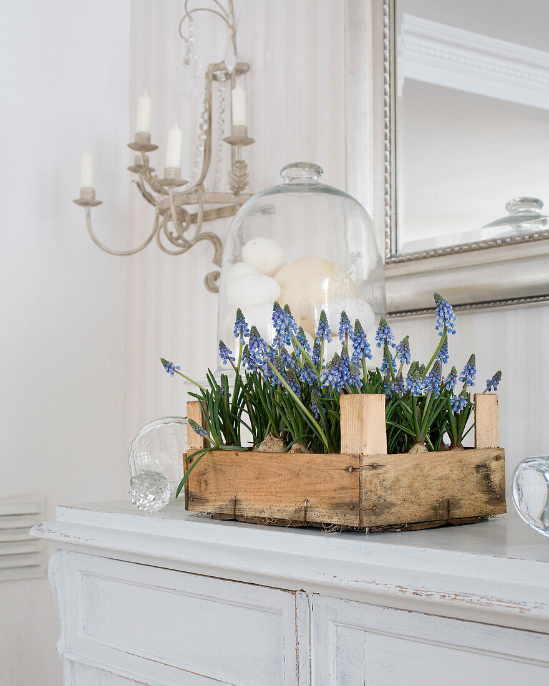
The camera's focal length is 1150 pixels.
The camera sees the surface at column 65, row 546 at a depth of 1.46 m.
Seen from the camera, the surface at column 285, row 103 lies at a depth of 2.03 m.
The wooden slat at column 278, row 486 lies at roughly 1.27 m from the camera.
